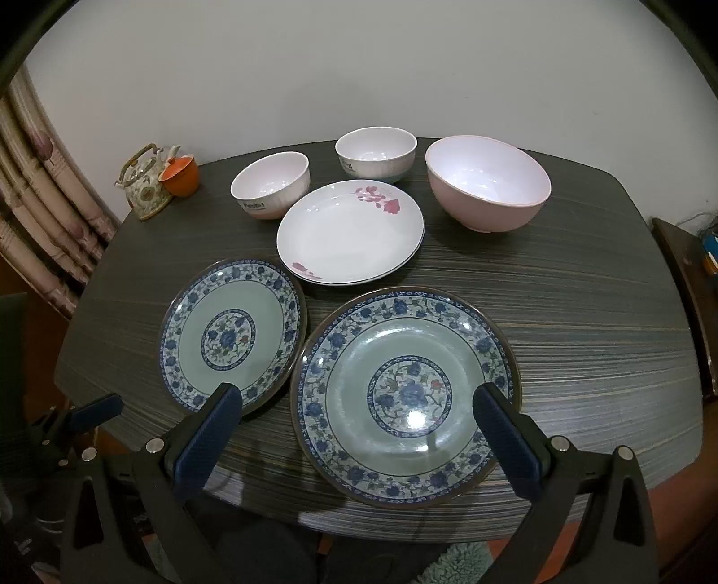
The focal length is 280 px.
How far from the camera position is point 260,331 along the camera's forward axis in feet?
0.910

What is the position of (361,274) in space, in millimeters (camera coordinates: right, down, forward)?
(4, -29, 295)

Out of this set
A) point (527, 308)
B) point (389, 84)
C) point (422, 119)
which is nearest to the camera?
point (527, 308)

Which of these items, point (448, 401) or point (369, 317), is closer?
point (448, 401)

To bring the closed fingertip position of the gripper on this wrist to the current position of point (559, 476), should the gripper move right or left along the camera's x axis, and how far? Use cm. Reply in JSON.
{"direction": "right", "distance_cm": 5.3}

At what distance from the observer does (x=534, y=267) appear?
275mm

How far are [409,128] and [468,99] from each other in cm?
12.6

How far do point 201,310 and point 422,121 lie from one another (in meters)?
0.470

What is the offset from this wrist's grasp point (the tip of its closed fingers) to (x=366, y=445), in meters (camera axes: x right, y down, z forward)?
(0.007, 0.083, 0.080)

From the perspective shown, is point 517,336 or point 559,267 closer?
point 517,336

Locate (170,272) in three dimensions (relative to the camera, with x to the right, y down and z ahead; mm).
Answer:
(-287, -44, 353)

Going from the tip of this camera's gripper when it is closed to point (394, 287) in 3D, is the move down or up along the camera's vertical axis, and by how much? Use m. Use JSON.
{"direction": "up", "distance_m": 0.050}

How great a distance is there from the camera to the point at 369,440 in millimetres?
211

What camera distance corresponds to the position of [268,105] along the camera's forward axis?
41.3cm

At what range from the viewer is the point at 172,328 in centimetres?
28.4

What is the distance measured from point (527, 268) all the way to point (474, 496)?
246 millimetres

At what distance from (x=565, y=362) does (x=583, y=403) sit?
1.90 inches

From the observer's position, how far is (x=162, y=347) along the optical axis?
268 mm

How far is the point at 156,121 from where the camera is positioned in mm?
413

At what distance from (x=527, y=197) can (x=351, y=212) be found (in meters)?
0.229

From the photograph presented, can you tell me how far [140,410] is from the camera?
0.246m

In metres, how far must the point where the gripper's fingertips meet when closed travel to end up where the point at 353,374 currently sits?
0.117

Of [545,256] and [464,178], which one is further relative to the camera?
[464,178]

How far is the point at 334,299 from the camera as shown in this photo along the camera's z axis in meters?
0.290

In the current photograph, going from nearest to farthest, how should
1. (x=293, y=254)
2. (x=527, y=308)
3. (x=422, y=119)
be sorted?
(x=527, y=308) → (x=293, y=254) → (x=422, y=119)

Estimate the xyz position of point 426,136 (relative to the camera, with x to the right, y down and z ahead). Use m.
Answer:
(0.129, -0.307, 0.437)

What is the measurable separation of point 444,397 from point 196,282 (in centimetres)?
31.3
